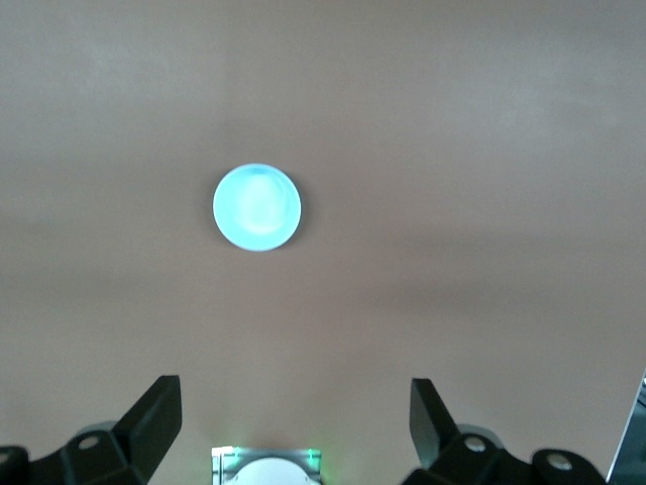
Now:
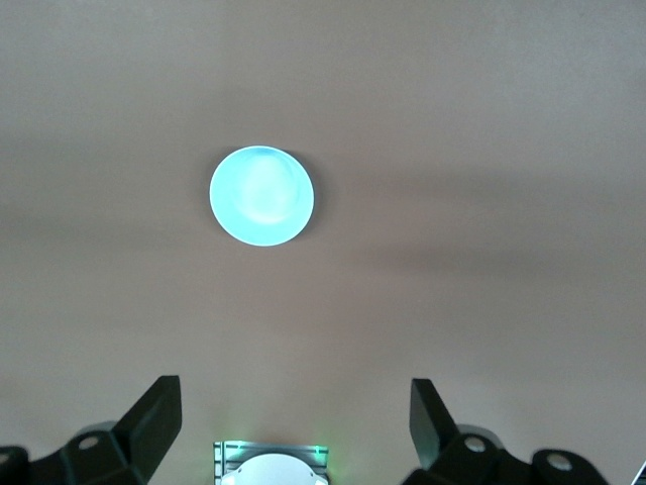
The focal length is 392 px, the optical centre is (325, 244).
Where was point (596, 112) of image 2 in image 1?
[529, 133]
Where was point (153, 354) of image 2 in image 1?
[157, 360]
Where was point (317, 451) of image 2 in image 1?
[310, 456]
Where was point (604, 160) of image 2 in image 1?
[541, 172]
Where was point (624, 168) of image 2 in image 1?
[559, 178]
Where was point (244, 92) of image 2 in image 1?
[242, 122]
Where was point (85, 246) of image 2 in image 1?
[100, 257]
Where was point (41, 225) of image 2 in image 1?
[63, 240]
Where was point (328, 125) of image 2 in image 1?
[312, 148]
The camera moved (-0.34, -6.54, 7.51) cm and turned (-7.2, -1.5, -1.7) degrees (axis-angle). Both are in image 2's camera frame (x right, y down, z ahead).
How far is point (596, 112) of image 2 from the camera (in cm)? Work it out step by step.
Same point in image 1: (529, 133)
Lens distortion: small
Corrected for the turn = (529, 133) rotated by (7.2, 1.5, 1.7) degrees = (556, 82)
Shift in x = 556 - 596 = -40 px
Pixels from centre = 556 - 325 = 231 px
Depth = (focal length * move right - pixels from centre * move ahead) / shift = (392 * (-0.34) - 231 * 7.51) / (-40) = (-133.28 - 1734.81) / (-40) = -1868.09 / (-40) = 46.7 cm
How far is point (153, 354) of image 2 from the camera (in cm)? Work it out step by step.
Same point in image 1: (157, 360)
Lens distortion: small
Corrected for the turn = (157, 360) rotated by (7.2, 1.5, 1.7) degrees = (171, 303)
Shift in y = 303 - 354 = -51 px
Pixels from centre = 303 - 244 = 59 px
Depth = (focal length * move down - pixels from centre * move ahead) / shift = (392 * (-6.54) - 59 * 7.51) / (-51) = (-2563.68 - 443.09) / (-51) = -3006.77 / (-51) = 59.0 cm
